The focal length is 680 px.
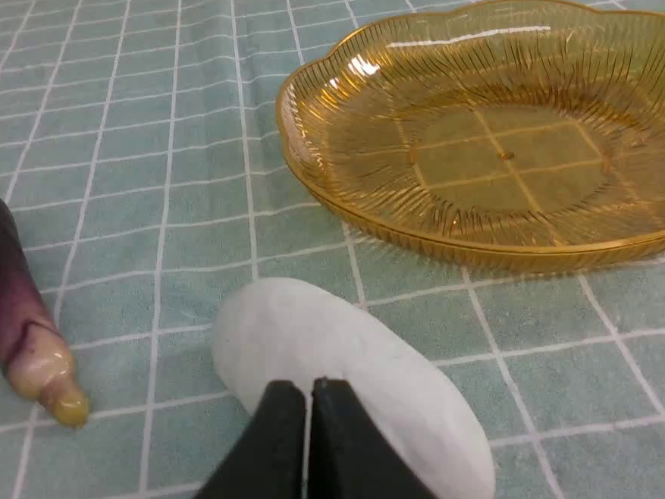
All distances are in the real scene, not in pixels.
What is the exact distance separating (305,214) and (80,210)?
13.0cm

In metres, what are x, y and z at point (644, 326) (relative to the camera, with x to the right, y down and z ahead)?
(0.126, 0.031, 0.286)

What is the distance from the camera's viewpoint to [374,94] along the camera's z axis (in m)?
0.431

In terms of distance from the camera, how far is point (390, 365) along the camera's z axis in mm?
216

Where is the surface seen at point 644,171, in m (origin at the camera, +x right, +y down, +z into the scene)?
(0.160, -0.040, 0.364)

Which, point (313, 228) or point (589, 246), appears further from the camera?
point (313, 228)

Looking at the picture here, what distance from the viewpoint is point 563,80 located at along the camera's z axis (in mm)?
428

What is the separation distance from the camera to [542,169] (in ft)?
1.222

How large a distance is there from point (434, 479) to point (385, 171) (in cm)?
21.7

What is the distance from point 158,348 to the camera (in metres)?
0.296

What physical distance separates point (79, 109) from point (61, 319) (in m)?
0.214

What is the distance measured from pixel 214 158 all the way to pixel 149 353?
0.155 metres

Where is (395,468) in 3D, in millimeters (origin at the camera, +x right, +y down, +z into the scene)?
(8, 27, 86)

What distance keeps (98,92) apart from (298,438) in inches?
17.90

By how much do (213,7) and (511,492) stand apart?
1.609 feet

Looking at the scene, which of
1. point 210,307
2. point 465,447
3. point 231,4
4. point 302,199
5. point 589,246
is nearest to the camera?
point 465,447

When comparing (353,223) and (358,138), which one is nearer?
(353,223)

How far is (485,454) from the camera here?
0.686 ft

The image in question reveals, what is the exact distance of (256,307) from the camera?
0.809 feet

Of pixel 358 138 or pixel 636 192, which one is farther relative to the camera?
pixel 358 138

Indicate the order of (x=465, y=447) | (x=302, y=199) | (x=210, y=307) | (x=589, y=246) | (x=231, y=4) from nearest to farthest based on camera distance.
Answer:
(x=465, y=447)
(x=589, y=246)
(x=210, y=307)
(x=302, y=199)
(x=231, y=4)

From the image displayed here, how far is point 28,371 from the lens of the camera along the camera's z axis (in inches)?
10.34

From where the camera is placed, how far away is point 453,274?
317 millimetres
